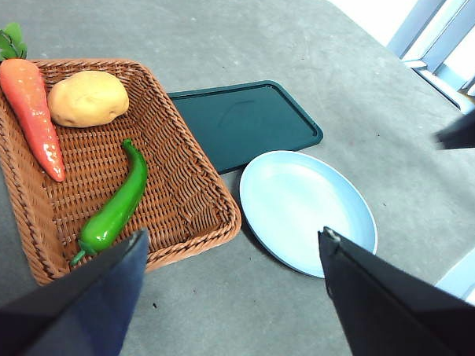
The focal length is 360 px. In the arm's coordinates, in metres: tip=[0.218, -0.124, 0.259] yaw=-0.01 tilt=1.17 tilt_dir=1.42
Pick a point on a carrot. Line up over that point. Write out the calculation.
Carrot: at (31, 113)
Going straight down, the gripper lands: below the image
Error right in the image ≈ -0.168 m
Error up in the image ≈ 0.246 m
Image right, in the arm's axes = (cos(yaw), sin(yaw)) = (cos(-0.01), sin(-0.01)) = (1.000, -0.010)
Image up, in the arm's axes = (-sin(yaw), cos(yaw)) = (0.010, 1.000)
Move = error right × image right + error up × image up = -0.168 × (1.000, -0.010) + 0.246 × (0.010, 1.000) = (-0.166, 0.248) m
New position = tip + move = (0.218, -0.124) + (-0.166, 0.248) = (0.052, 0.124) m
Length of the move = √((-0.166)² + 0.248²) = 0.298 m
Already lined up (within 0.02 m)? 0.298 ≥ 0.02, so no
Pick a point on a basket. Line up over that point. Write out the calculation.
Basket: at (186, 183)
Going straight down, the gripper lands: below the image
Error right in the image ≈ 0.007 m
Error up in the image ≈ 0.218 m
Image right, in the arm's axes = (cos(yaw), sin(yaw)) = (cos(-0.01), sin(-0.01)) = (1.000, -0.010)
Image up, in the arm's axes = (-sin(yaw), cos(yaw)) = (0.010, 1.000)
Move = error right × image right + error up × image up = 0.007 × (1.000, -0.010) + 0.218 × (0.010, 1.000) = (0.009, 0.218) m
New position = tip + move = (0.218, -0.124) + (0.009, 0.218) = (0.227, 0.094) m
Length of the move = √(0.009² + 0.218²) = 0.218 m
Already lined up (within 0.02 m)? 0.218 ≥ 0.02, so no
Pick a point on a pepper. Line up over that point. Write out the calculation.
Pepper: at (116, 207)
Going straight down, the gripper lands: below the image
Error right in the image ≈ -0.061 m
Error up in the image ≈ 0.162 m
Image right, in the arm's axes = (cos(yaw), sin(yaw)) = (cos(-0.01), sin(-0.01)) = (1.000, -0.010)
Image up, in the arm's axes = (-sin(yaw), cos(yaw)) = (0.010, 1.000)
Move = error right × image right + error up × image up = -0.061 × (1.000, -0.010) + 0.162 × (0.010, 1.000) = (-0.059, 0.163) m
New position = tip + move = (0.218, -0.124) + (-0.059, 0.163) = (0.159, 0.039) m
Length of the move = √((-0.059)² + 0.163²) = 0.173 m
Already lined up (within 0.02 m)? 0.173 ≥ 0.02, so no
